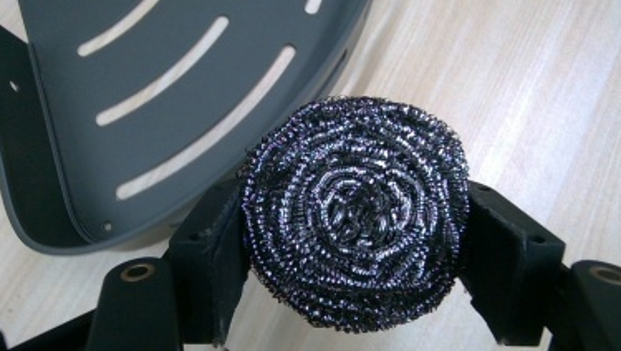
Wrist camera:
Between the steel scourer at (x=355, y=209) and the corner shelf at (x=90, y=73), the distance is 7.3 inches.
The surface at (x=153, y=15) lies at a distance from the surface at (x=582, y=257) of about 10.2 inches.
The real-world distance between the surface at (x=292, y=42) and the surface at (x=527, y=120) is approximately 5.2 inches.
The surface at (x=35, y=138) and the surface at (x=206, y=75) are 3.4 inches apart.
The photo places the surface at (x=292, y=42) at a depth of 7.7 inches.
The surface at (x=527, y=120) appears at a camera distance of 7.4 inches.
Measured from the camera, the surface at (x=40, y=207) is 6.2 inches away.
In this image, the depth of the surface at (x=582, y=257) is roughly 6.9 inches.
